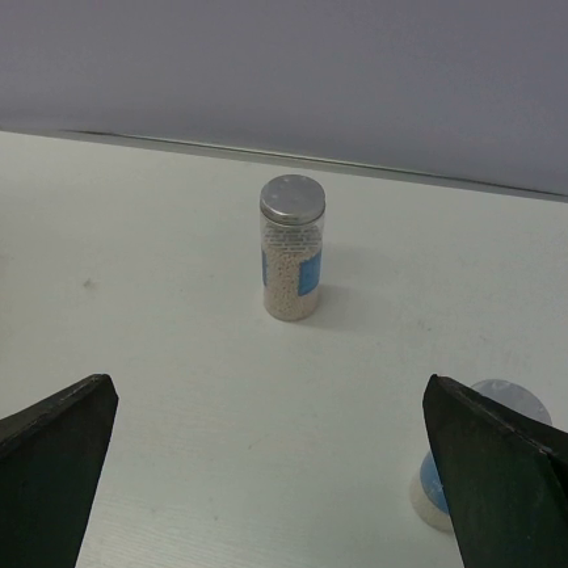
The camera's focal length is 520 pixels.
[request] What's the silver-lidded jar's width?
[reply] 5.6 centimeters
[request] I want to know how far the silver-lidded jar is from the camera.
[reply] 44.3 centimeters
